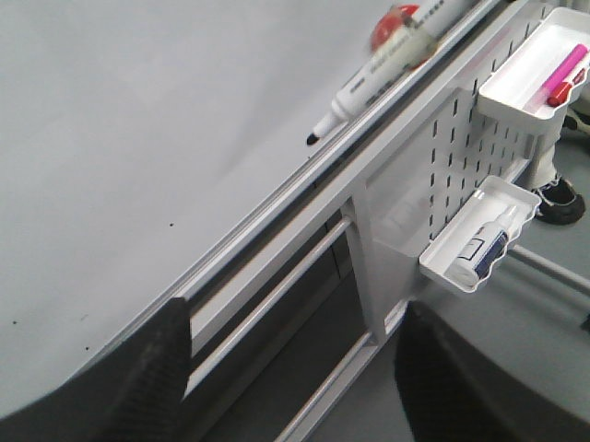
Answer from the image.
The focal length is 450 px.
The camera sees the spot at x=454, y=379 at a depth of 8.2 cm.
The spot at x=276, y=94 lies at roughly 27.8 cm from the camera.
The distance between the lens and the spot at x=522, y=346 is 100.7 cm.
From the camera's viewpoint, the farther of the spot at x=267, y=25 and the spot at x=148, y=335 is the spot at x=267, y=25.
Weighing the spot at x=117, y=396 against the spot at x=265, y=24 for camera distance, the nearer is the spot at x=117, y=396.
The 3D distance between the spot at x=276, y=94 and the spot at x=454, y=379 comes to 22.3 cm.
